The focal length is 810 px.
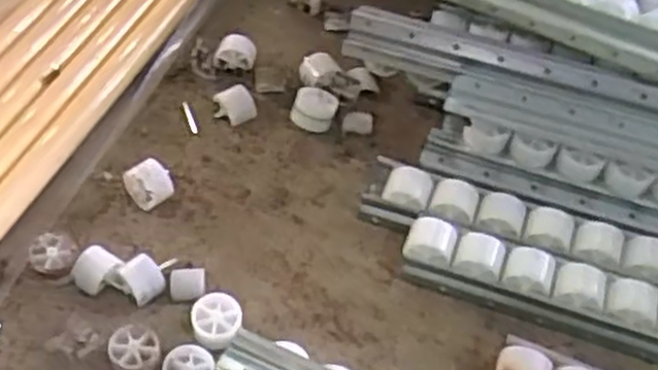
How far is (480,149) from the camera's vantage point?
0.635 metres

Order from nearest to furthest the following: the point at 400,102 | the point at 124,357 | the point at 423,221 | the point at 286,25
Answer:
the point at 124,357, the point at 423,221, the point at 400,102, the point at 286,25

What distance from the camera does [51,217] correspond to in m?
0.635

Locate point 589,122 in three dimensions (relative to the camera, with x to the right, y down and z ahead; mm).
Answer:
(193, -47, 616)

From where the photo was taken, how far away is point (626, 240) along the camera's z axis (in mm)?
604

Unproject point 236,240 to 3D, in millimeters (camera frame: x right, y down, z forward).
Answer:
(-72, 43, 626)

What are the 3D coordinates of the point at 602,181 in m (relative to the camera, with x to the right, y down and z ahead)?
(0.205, -0.002, 0.622)

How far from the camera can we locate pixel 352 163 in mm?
674

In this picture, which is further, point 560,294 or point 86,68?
point 86,68

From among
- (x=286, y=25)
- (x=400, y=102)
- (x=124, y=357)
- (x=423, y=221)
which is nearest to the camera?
(x=124, y=357)

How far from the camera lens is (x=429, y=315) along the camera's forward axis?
0.601 meters

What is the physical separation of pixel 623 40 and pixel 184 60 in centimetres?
37.1

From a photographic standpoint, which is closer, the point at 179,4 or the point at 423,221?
the point at 423,221

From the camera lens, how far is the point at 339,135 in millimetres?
692

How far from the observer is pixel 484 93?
2.063 feet

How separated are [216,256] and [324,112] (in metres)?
0.157

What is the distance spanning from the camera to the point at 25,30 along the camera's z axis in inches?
28.20

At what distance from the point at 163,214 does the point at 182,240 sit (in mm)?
30

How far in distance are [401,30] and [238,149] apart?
6.53 inches

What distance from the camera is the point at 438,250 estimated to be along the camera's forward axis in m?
0.583

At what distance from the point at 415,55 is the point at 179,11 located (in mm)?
261

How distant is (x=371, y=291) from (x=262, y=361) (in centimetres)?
11.6

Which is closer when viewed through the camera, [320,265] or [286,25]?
[320,265]
